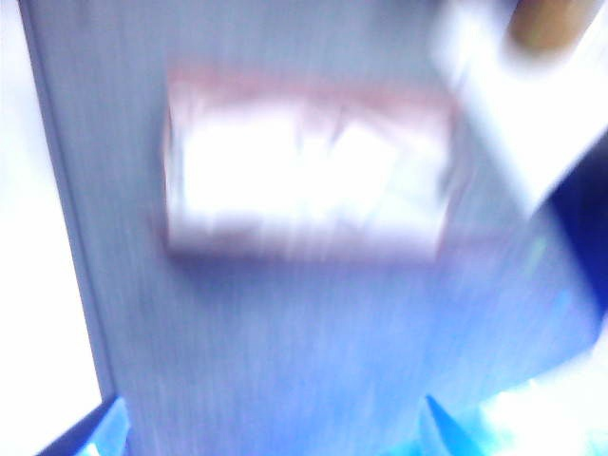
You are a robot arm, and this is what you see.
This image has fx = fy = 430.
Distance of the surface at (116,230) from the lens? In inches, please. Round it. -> 9 inches
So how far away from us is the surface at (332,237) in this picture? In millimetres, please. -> 241 millimetres
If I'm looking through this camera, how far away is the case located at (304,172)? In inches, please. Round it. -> 10 inches
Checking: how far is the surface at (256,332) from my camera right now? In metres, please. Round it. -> 0.21 metres
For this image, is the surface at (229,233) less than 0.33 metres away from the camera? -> Yep
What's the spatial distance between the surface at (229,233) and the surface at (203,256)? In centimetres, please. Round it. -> 2 centimetres
